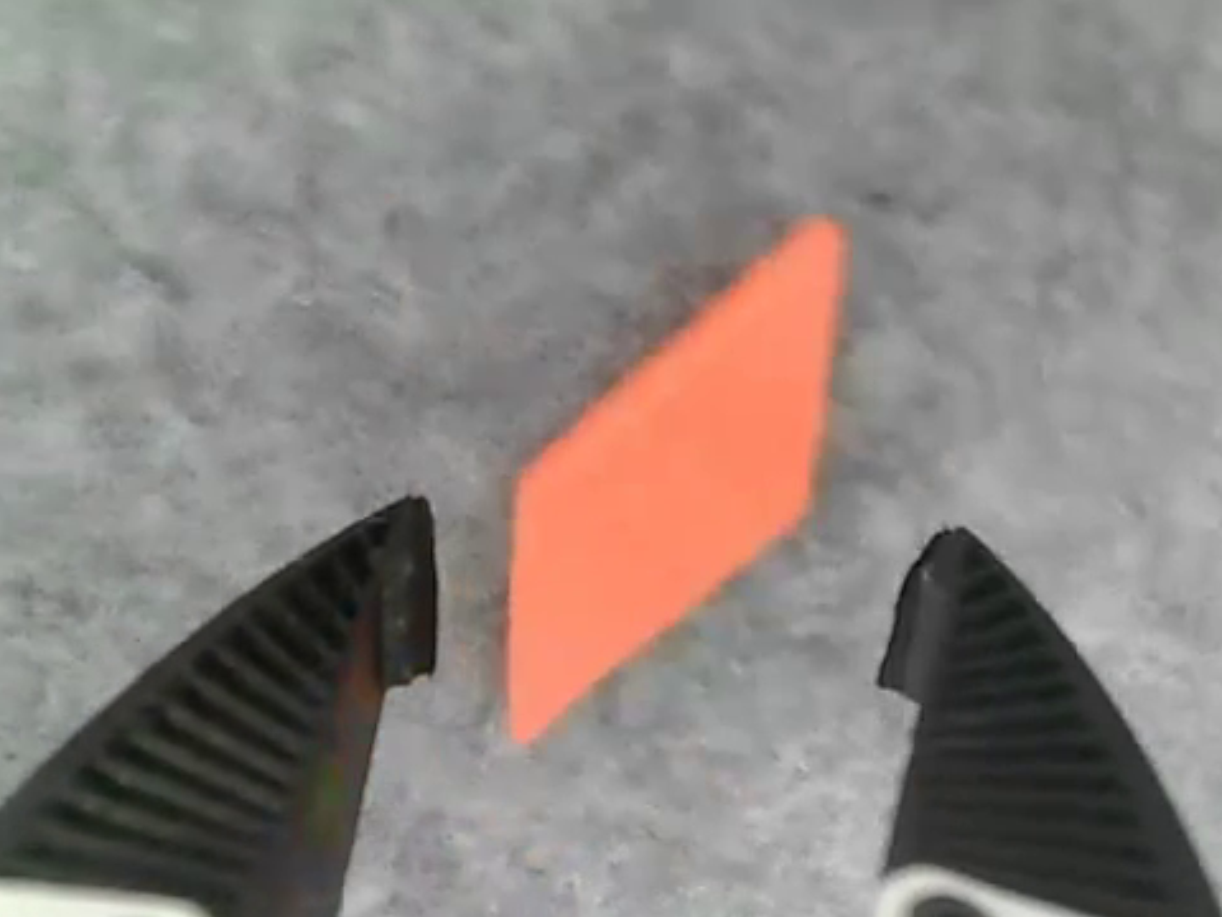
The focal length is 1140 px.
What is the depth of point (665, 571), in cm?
14.3
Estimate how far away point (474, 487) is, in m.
0.146
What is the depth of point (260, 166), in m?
0.131
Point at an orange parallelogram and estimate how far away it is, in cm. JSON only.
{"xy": [686, 469], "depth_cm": 13.9}
